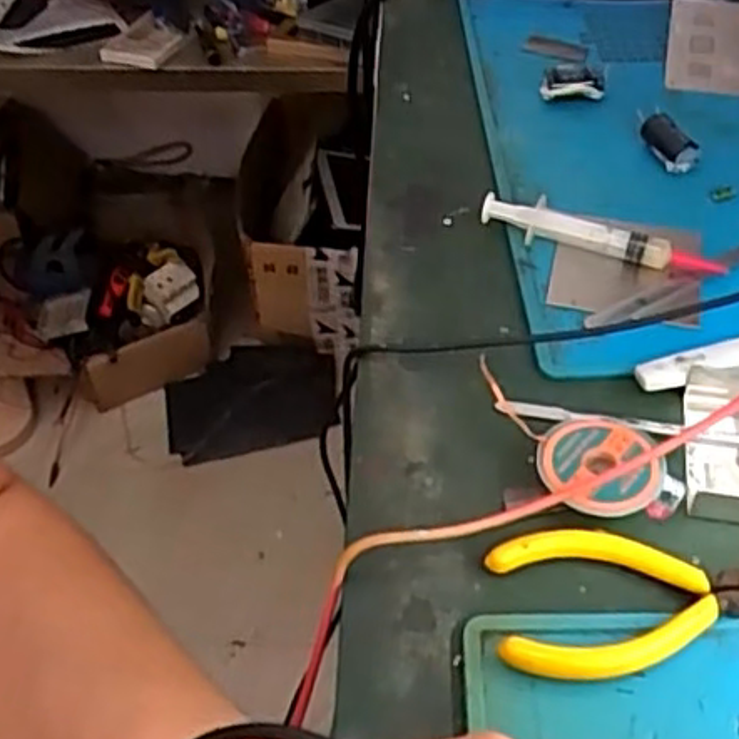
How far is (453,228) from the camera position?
465mm

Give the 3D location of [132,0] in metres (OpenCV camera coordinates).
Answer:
(-0.278, -0.433, 1.114)

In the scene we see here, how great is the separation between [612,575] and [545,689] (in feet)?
0.160

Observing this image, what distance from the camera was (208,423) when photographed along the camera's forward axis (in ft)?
4.400

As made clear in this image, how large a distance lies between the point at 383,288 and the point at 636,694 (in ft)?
0.672

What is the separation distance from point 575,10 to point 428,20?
0.096 metres

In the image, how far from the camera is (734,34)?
553 millimetres

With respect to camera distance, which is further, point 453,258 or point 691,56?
point 691,56

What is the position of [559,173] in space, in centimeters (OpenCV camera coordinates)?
(10.2, -10.5, 50.4)

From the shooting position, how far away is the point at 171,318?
1.399 metres

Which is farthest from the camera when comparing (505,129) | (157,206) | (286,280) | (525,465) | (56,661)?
(157,206)

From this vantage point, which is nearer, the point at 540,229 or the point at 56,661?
the point at 56,661

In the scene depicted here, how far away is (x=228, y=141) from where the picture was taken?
5.576 ft

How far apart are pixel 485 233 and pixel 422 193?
5.3 centimetres

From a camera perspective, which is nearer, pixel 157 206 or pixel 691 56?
pixel 691 56

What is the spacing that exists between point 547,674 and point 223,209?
1.341 metres

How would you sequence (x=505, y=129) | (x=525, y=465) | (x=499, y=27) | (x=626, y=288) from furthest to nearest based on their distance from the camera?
(x=499, y=27)
(x=505, y=129)
(x=626, y=288)
(x=525, y=465)

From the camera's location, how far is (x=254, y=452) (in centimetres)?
131.2

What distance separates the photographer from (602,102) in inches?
20.76

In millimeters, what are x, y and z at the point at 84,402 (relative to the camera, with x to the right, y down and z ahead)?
(-393, 43, 1364)

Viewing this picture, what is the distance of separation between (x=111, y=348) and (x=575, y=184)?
960mm

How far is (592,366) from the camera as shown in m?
0.401

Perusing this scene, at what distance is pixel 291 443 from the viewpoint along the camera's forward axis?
130.5 cm
